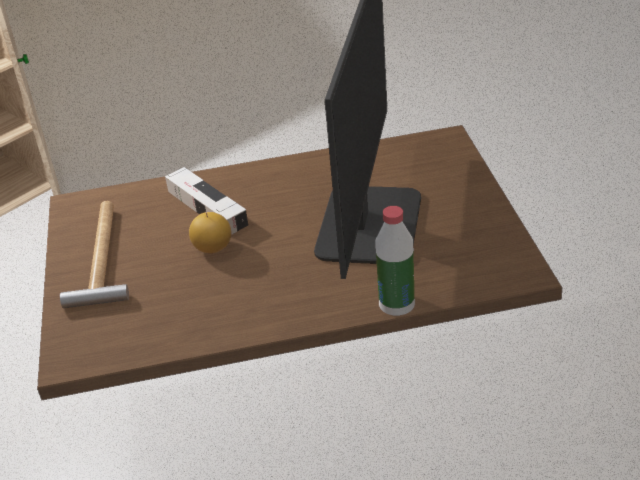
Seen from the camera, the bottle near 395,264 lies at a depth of 1.45 m.
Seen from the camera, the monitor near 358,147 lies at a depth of 1.52 m.
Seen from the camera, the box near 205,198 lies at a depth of 1.75 m.
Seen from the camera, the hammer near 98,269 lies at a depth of 1.63 m.
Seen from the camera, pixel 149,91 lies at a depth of 3.53 m.
